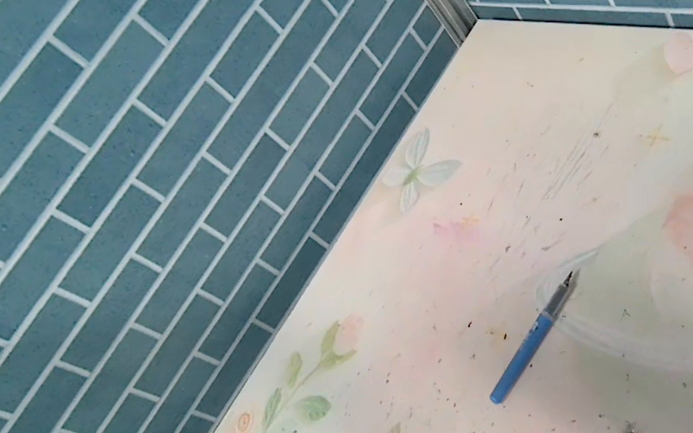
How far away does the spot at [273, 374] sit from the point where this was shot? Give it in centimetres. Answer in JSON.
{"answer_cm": 69.3}
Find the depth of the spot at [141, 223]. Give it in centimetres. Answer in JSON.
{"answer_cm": 68.1}
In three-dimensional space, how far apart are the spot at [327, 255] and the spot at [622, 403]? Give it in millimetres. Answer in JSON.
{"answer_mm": 419}
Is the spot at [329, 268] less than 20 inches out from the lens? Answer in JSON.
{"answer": false}
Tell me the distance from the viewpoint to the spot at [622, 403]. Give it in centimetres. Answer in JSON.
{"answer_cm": 38.9}
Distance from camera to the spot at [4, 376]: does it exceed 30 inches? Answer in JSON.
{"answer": false}
